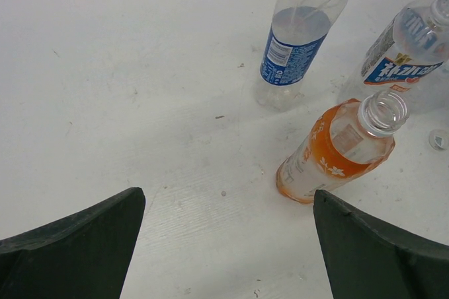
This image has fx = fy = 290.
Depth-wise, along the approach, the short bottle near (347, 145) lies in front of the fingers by 62 millimeters.
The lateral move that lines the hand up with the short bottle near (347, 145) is 85 millimeters to the right.
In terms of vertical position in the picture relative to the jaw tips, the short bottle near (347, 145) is further up.
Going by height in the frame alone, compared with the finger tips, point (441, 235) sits lower.
